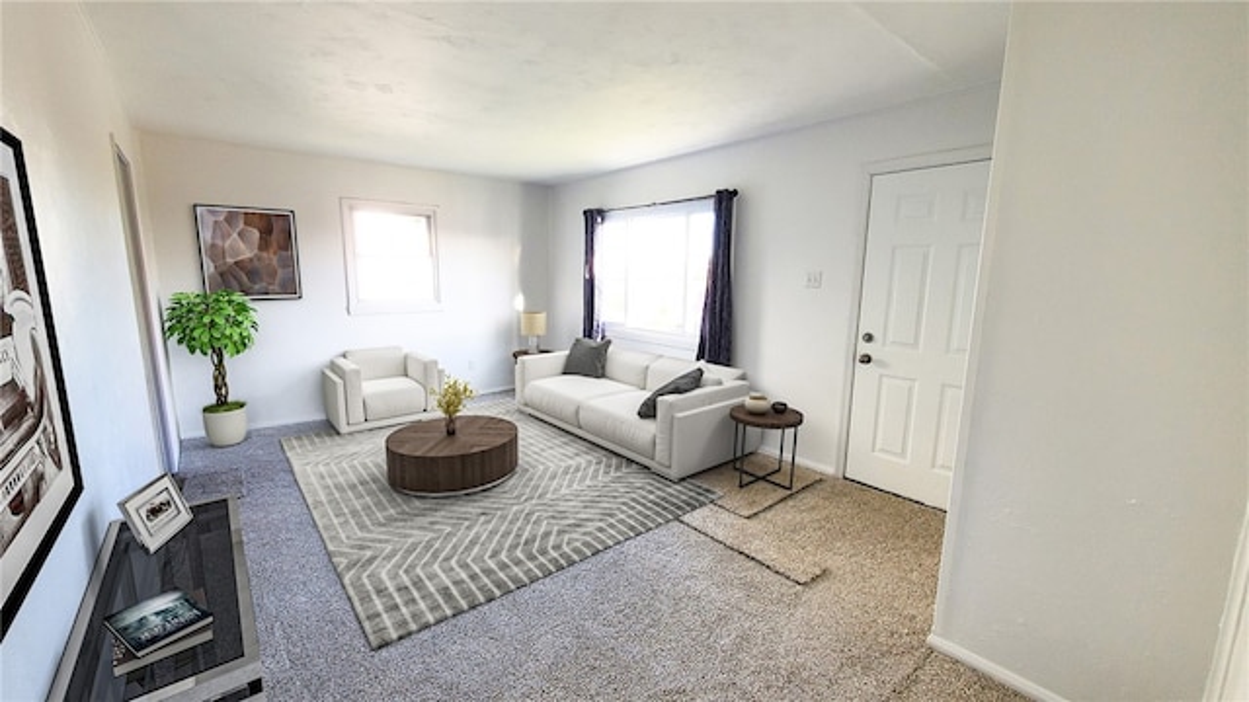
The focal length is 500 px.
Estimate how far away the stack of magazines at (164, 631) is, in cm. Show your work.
Edges: (113, 652), (212, 613)
True size ≈ 24.1 cm
Size in pixels = √((212 − 113)² + (652 − 613)²) = 106 px
Distance from the camera = focal length × true size ÷ size in pixels = 500 × 24.1 ÷ 106 = 113.7 cm
